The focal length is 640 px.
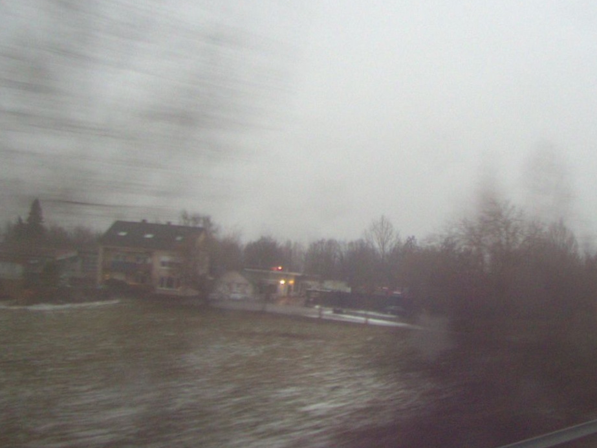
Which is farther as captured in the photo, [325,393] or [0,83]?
[325,393]

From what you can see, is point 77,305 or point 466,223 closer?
point 77,305

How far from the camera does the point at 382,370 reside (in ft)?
36.5

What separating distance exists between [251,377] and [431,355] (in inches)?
901

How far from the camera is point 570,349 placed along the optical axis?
392 inches

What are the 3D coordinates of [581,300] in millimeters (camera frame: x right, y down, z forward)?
(4303, 1113, 9357)

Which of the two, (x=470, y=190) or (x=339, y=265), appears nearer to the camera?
(x=470, y=190)

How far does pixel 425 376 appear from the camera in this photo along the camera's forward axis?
370 inches

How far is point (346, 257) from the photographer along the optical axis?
75.1 metres

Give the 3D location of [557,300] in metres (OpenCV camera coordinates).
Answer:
(4.03, 1.14, 9.62)

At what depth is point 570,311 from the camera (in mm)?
10891

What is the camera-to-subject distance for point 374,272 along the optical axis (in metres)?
72.7

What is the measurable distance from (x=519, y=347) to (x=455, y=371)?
129cm

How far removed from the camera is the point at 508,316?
9.04 meters

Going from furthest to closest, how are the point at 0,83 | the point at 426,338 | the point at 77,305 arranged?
the point at 426,338
the point at 77,305
the point at 0,83

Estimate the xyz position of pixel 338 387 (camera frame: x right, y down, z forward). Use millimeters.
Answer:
(1950, 7486, 30015)

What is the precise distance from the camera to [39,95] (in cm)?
578

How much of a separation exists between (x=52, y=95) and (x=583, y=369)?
761cm

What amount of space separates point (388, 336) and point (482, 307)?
2.34m

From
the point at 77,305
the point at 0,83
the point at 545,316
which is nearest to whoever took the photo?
the point at 0,83

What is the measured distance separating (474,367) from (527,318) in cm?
121

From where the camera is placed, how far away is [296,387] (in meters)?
29.4

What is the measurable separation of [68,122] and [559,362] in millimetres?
7101
